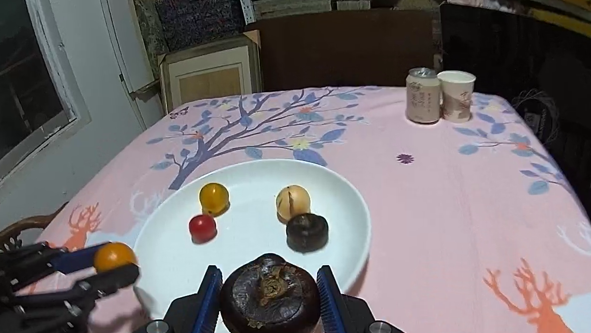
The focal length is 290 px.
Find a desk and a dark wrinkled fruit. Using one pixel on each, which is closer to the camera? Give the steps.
Desk: pixel (458, 209), depth ≈ 29.6 cm
Dark wrinkled fruit: pixel (269, 307), depth ≈ 10.1 cm
Compare the depths: 10.1 < 29.6
Closer to the camera: dark wrinkled fruit
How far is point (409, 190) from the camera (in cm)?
34.2
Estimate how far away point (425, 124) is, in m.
0.46
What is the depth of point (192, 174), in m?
0.47
